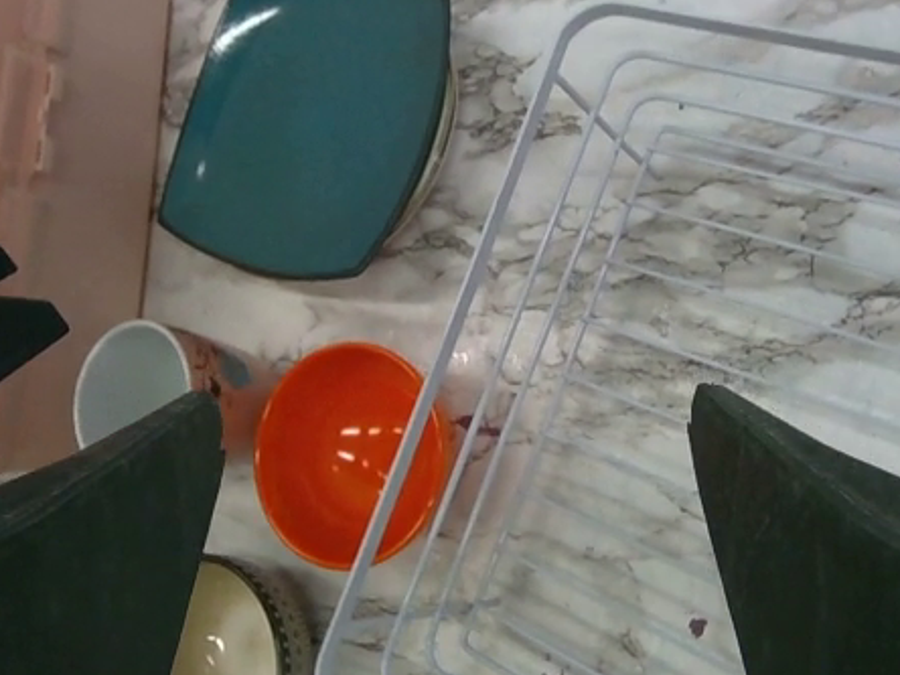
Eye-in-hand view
Considering only the image, should the bowl @ (333, 418) be slid left or right to align with the gripper?
=> right
Which direction, right or left, gets the rack @ (860, 236) over to the bowl @ (333, 418)?
=> left
Image-space vertical direction needed to move the bowl @ (333, 418) onto the rack @ (860, 236): up or down?
=> up
